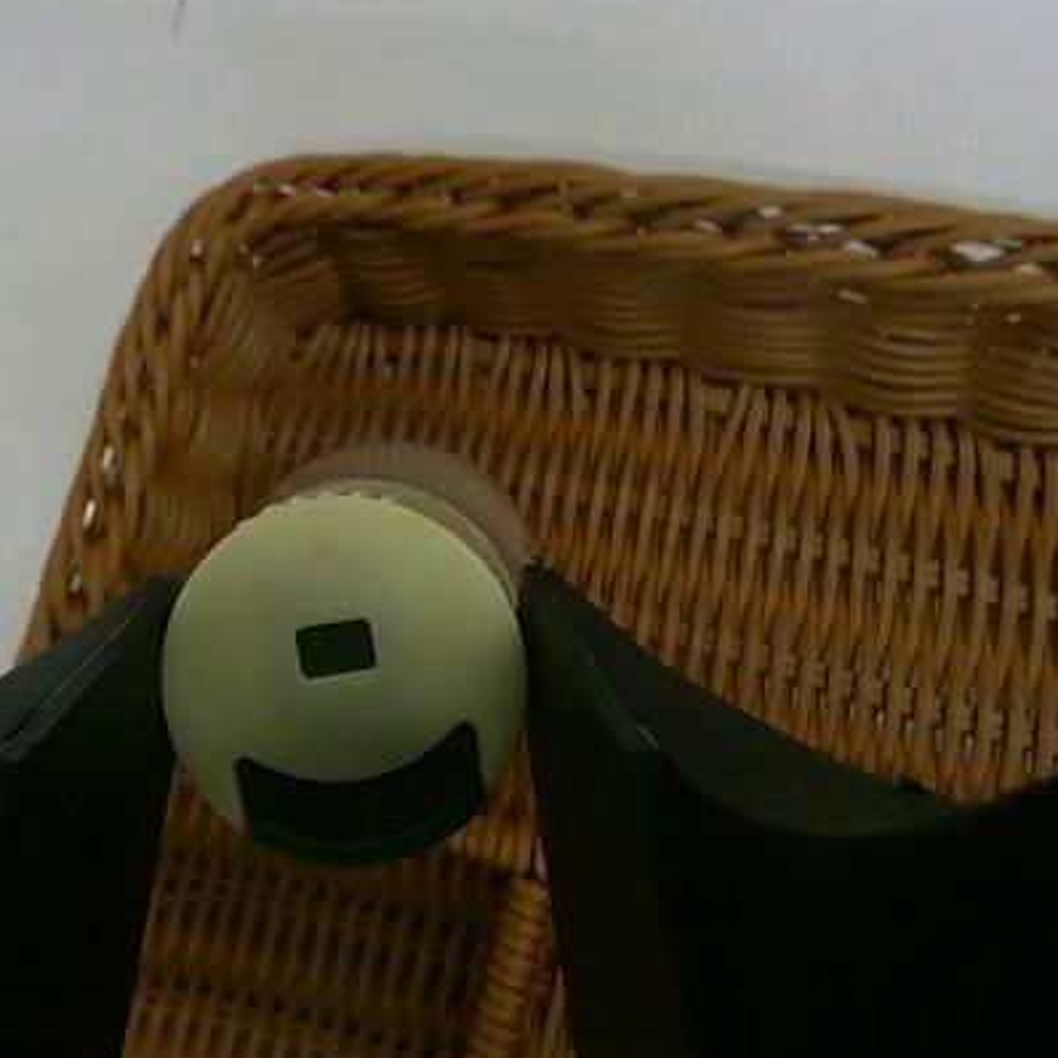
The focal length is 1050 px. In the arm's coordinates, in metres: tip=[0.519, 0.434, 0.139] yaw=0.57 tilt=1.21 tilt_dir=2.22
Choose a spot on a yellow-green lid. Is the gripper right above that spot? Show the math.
Yellow-green lid: pixel (342, 672)
Where the gripper would land: (350, 598)
Gap right in the picture: about 0.004 m
Gap up in the picture: about -0.013 m
Picture right, in the arm's axes = (cos(yaw), sin(yaw)) = (cos(0.57), sin(0.57)) = (0.842, 0.540)
Picture up, in the arm's axes = (-sin(yaw), cos(yaw)) = (-0.540, 0.842)
Move = gap right * picture right + gap up * picture up = 0.004 * (0.842, 0.540) + (-0.013) * (-0.540, 0.842) = (0.010, -0.009) m
New position = tip + move = (0.519, 0.434) + (0.010, -0.009) = (0.529, 0.425) m
Length of the move = sqrt(0.010^2 + (-0.009)^2) = 0.013 m
Lined up (within 0.02 m)? 0.013 < 0.02, so yes
